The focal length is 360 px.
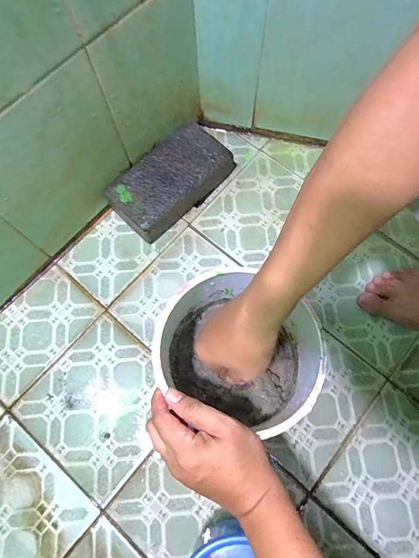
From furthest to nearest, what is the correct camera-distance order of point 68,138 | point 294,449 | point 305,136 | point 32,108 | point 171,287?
point 305,136
point 171,287
point 294,449
point 68,138
point 32,108

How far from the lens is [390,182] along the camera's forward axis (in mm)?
218

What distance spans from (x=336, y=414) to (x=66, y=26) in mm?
596

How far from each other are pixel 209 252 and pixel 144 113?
24.2cm

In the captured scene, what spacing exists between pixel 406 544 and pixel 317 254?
0.477 m

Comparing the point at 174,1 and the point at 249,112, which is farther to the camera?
the point at 249,112

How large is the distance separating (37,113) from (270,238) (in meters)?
0.387

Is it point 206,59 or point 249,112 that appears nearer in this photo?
point 206,59

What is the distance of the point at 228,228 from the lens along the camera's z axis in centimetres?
62.9

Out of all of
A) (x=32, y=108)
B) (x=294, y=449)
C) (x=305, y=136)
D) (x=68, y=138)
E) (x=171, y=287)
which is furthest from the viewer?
(x=305, y=136)

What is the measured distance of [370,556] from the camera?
0.474 meters

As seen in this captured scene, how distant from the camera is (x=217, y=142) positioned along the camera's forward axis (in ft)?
2.038

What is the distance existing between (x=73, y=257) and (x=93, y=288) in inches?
2.71

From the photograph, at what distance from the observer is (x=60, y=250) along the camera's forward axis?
0.609 m

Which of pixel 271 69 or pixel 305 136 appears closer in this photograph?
pixel 271 69

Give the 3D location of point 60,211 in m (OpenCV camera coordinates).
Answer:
(-0.230, -0.104, 0.551)

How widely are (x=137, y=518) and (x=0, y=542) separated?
7.23 inches

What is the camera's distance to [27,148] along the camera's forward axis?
1.412ft

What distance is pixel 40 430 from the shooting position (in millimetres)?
524

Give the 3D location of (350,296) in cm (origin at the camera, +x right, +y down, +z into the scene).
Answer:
(23.1, 2.9, 58.4)

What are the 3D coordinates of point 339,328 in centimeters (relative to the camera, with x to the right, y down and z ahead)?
(20.8, 7.9, 56.9)

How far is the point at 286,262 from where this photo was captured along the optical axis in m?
0.268

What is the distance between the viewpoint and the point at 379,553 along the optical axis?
47.8 cm
